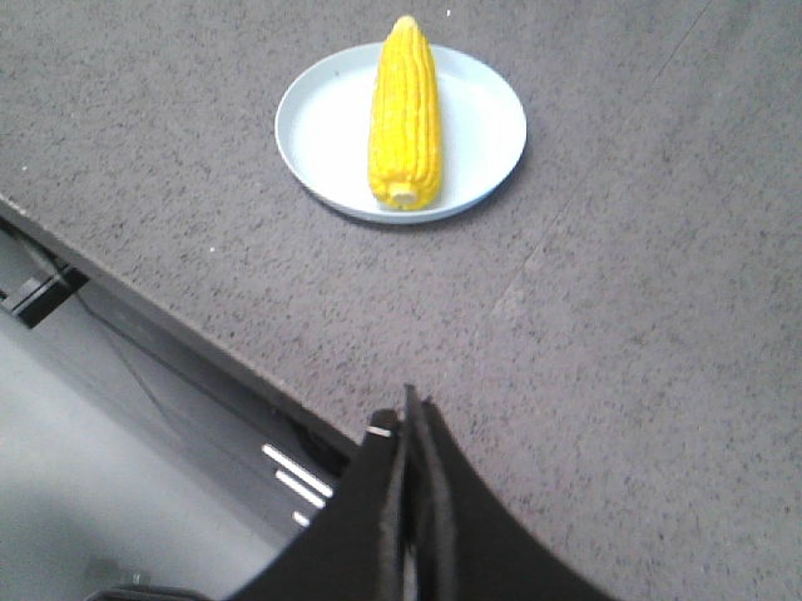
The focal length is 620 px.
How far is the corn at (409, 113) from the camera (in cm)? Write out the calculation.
Real span: about 4.8 cm
Edges: (371, 113), (440, 113)
Span in the image = 440 - 371 = 69 px
Depth = focal length * real span / span in the image = 620 * 4.8 / 69 = 43.1 cm
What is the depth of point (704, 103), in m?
0.502
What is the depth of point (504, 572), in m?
0.065
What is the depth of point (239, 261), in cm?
40.7
